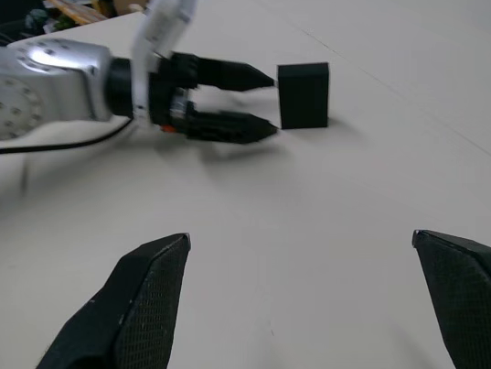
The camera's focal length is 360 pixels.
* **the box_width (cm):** 4.2
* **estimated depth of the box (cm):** 31.2
